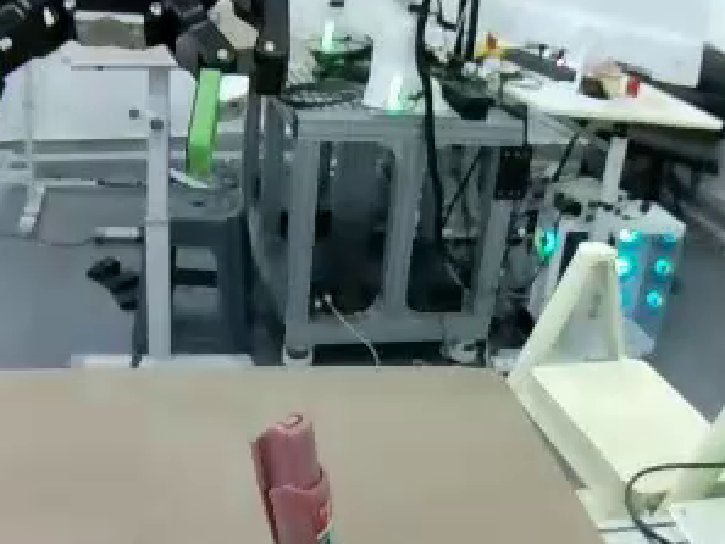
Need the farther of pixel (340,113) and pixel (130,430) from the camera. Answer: Pixel (340,113) is deeper.
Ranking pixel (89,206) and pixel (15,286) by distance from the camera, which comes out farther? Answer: I'd go with pixel (89,206).
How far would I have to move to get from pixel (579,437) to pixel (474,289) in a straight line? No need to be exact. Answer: About 5 ft apart.
